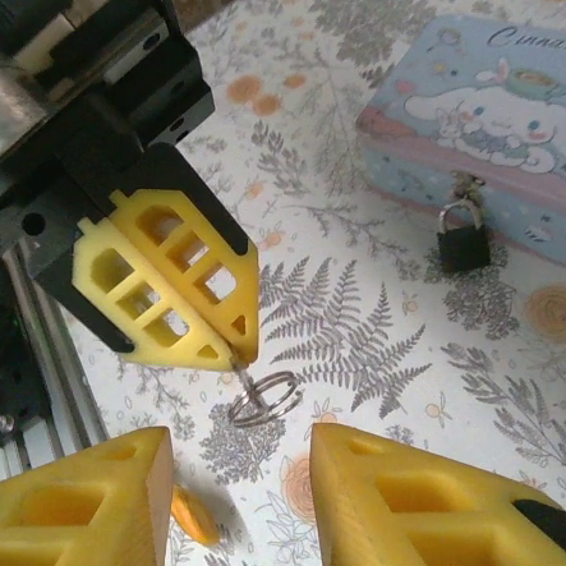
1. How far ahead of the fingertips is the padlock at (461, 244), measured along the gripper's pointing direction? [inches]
~9.5 inches
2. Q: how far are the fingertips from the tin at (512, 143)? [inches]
~11.6 inches
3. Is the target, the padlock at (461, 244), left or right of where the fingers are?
right
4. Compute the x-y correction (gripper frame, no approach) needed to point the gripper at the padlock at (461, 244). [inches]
right: 6.1 inches, then down: 2.5 inches
